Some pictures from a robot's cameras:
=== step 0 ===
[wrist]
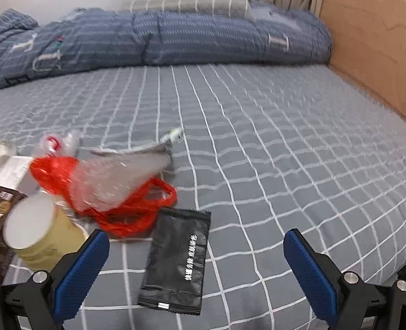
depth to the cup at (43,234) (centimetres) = 13.2
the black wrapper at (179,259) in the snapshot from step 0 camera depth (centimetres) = 20.1
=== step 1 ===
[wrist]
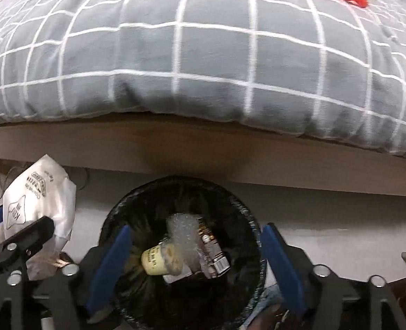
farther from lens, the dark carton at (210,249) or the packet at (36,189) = dark carton
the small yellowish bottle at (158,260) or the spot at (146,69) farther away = small yellowish bottle at (158,260)
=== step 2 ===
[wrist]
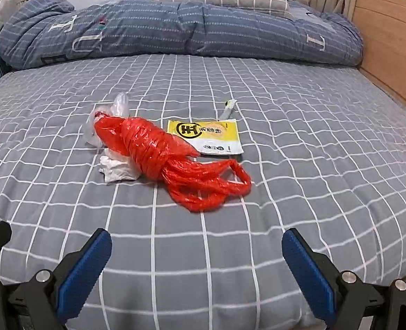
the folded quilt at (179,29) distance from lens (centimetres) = 67.1
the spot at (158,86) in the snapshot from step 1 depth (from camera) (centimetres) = 13.2
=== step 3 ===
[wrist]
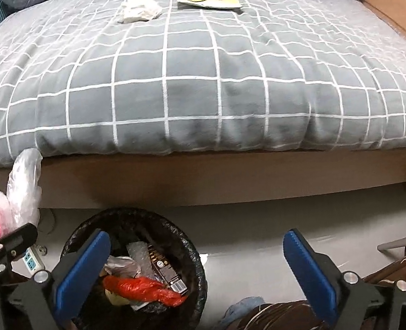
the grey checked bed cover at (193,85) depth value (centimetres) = 18.0
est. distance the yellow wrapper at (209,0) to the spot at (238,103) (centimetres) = 25.9
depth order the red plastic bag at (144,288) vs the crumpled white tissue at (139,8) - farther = red plastic bag
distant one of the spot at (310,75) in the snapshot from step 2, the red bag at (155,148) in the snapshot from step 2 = spot at (310,75) in the snapshot from step 2
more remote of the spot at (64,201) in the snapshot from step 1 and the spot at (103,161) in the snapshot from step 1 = spot at (103,161) in the snapshot from step 1
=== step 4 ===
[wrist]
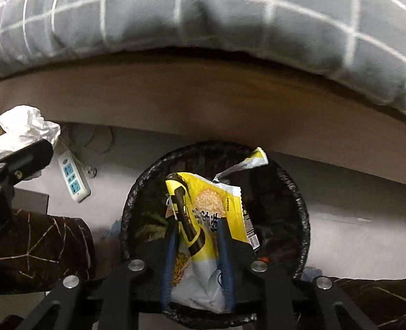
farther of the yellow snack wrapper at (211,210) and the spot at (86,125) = spot at (86,125)
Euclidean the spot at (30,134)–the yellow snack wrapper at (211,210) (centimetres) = 12.4
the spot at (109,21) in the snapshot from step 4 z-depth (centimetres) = 9.8
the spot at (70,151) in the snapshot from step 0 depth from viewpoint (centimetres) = 29.6
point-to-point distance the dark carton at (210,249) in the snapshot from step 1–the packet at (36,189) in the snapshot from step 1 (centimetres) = 40.7
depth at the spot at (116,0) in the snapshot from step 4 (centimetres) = 9.0
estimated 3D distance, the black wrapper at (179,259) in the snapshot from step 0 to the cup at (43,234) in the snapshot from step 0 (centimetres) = 13.3
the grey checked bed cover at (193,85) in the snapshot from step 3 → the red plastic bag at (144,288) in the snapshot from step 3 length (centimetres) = 39.7
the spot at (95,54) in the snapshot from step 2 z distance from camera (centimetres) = 71.8
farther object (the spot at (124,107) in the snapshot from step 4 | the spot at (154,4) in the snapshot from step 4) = spot at (124,107) in the snapshot from step 4
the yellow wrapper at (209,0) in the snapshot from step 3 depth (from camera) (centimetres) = 29.6
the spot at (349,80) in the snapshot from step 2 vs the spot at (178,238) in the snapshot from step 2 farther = spot at (349,80) in the snapshot from step 2
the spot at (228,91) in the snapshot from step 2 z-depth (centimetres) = 49.0
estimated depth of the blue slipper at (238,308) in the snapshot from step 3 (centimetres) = 45.9
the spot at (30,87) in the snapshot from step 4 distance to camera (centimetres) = 22.2
